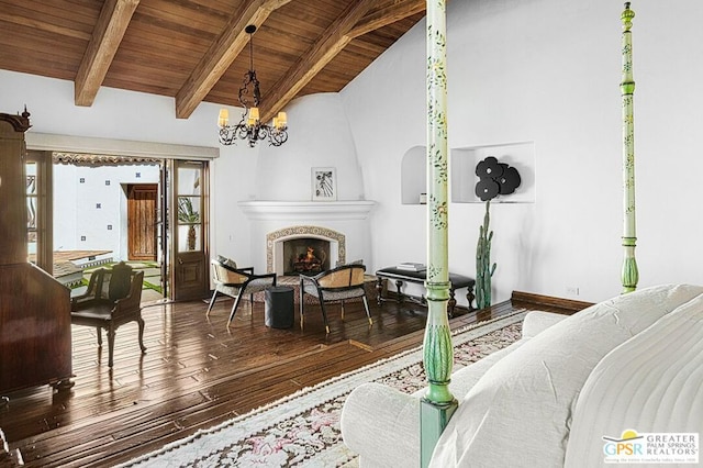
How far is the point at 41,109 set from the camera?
5.37 metres

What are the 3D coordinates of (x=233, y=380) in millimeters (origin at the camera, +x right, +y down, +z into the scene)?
(-773, 959, 2914)

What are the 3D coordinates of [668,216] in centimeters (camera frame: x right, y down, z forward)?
(299, -16, 420)

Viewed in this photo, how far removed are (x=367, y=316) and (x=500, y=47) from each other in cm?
369

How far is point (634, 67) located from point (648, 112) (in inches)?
18.8

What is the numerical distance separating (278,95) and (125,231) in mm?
6388

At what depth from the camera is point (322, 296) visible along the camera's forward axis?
16.9 ft

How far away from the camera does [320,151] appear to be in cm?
713

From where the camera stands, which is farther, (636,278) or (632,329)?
(636,278)

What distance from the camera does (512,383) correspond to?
3.62ft

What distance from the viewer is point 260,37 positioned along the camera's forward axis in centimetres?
562

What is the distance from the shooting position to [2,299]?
314cm

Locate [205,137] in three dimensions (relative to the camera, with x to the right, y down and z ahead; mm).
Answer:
(-2224, -1468, 6805)

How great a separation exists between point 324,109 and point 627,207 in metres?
5.42

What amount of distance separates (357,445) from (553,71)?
4784 millimetres

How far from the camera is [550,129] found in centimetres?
494

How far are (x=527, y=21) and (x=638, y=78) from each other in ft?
4.72

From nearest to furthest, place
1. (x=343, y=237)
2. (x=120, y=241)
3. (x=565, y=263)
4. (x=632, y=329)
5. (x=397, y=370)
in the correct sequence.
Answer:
(x=632, y=329)
(x=397, y=370)
(x=565, y=263)
(x=343, y=237)
(x=120, y=241)

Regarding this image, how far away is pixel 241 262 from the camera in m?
7.30

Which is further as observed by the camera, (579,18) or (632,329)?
(579,18)

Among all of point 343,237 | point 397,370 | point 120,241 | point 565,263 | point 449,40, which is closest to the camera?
point 397,370

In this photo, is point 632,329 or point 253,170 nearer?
point 632,329

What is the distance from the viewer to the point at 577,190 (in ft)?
15.7
